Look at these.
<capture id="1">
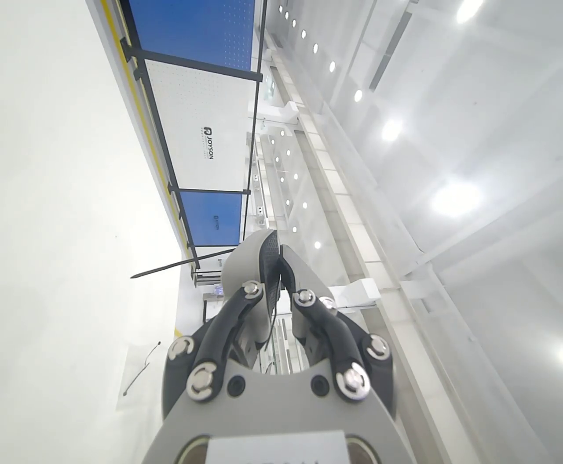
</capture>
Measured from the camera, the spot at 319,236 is four hundred fifty-eight centimetres away.
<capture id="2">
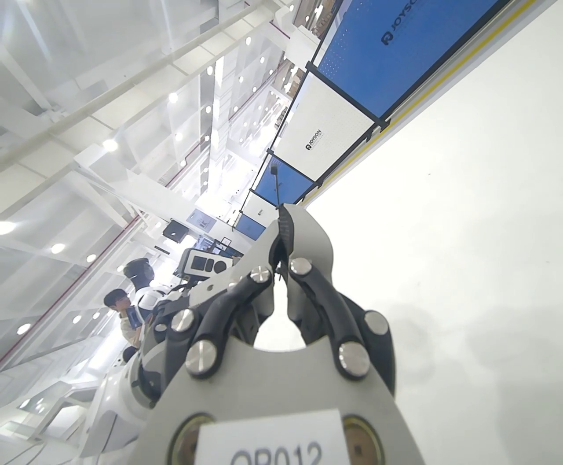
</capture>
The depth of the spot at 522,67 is twenty-five centimetres.
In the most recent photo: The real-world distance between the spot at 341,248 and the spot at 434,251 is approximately nineteen centimetres.
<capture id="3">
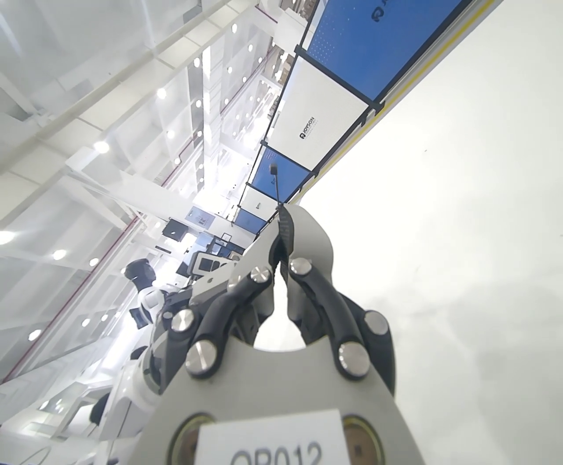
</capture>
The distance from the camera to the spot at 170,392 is five centimetres.
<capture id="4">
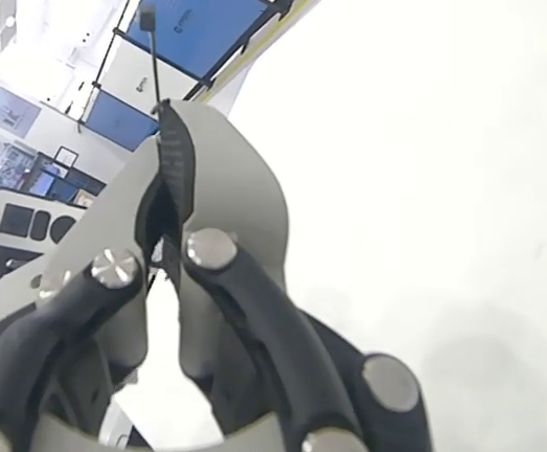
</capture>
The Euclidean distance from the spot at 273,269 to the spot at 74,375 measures four centimetres.
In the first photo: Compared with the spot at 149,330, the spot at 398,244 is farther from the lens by three hundred twenty-five centimetres.
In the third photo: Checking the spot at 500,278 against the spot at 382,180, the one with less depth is the spot at 500,278.
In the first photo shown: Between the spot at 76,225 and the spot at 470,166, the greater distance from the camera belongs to the spot at 470,166.
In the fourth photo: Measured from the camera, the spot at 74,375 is eight centimetres away.
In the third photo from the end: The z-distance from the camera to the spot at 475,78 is thirty-two centimetres.
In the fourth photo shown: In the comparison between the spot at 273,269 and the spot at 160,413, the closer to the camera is the spot at 273,269.
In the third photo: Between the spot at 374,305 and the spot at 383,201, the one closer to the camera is the spot at 374,305.
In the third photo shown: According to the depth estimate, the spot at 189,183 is five hundred twenty-seven centimetres from the camera.
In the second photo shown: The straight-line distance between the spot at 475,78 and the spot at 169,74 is four hundred twenty-nine centimetres.
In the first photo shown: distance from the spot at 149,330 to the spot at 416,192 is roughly four hundred ten centimetres
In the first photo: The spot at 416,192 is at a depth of three hundred thirty-seven centimetres.
